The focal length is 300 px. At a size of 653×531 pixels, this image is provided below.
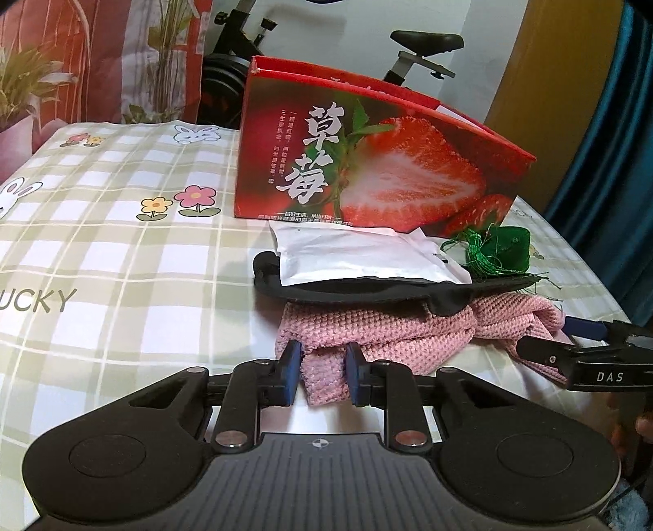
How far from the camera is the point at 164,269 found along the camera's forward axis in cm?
19.6

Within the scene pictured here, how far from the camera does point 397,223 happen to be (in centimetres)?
29.4

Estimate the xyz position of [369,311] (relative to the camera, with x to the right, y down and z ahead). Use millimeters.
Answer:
(29, 21, 181)

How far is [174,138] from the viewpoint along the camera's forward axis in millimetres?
367

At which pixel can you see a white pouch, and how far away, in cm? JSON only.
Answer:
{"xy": [359, 257], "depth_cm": 21.2}

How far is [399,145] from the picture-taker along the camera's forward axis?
9.17 inches

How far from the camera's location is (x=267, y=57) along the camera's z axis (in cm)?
33.1

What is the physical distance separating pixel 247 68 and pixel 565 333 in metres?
1.100

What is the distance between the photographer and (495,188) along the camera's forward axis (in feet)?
0.926

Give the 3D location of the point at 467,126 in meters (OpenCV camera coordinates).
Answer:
(0.131, -0.135, 0.227)

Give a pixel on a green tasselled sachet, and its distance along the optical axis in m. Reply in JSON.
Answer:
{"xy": [506, 249], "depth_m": 0.252}

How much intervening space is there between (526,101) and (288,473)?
35.12 inches

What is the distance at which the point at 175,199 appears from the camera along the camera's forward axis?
259 millimetres

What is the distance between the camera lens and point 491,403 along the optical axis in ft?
0.242

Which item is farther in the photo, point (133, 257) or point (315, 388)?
point (133, 257)

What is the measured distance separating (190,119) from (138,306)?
91.0 centimetres

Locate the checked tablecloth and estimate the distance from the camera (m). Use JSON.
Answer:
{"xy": [123, 253], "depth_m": 0.194}

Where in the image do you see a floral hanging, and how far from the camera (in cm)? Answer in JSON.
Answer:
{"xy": [102, 61], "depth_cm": 36.7}

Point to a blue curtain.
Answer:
[612, 143]

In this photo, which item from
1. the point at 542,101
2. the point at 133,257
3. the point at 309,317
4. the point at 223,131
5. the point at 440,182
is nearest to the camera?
the point at 309,317

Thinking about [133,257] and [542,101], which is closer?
[133,257]

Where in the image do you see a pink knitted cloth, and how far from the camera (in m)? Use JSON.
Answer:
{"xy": [408, 335], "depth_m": 0.178}

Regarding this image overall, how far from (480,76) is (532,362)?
1.020 m
